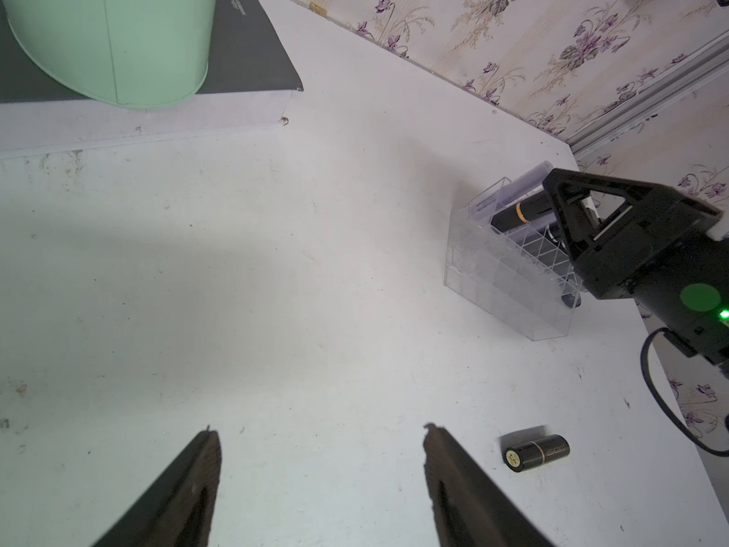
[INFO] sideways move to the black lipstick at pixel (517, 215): right: 18.6 cm
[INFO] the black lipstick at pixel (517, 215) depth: 29.4 cm
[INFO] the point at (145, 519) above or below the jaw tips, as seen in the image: below
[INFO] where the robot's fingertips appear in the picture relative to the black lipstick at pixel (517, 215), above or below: below
